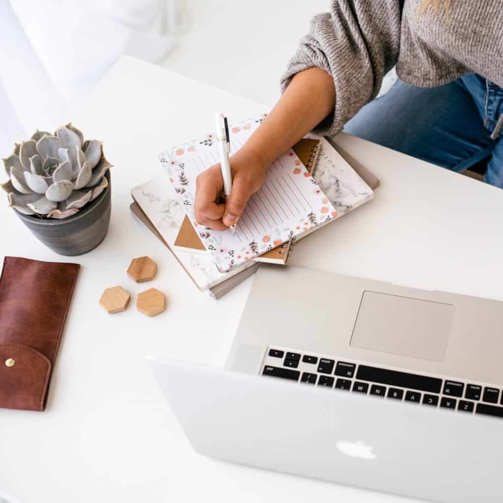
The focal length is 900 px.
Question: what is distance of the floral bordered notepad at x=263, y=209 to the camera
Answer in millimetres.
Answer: 1050mm.

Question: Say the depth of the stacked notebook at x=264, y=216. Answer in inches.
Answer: 41.1in.

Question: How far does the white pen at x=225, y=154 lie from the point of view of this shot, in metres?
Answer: 0.986m.

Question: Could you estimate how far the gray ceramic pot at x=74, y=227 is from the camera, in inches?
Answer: 39.7in.

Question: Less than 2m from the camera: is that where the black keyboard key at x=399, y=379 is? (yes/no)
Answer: Yes.

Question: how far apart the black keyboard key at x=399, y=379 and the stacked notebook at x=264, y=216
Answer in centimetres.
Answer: 24.7cm.

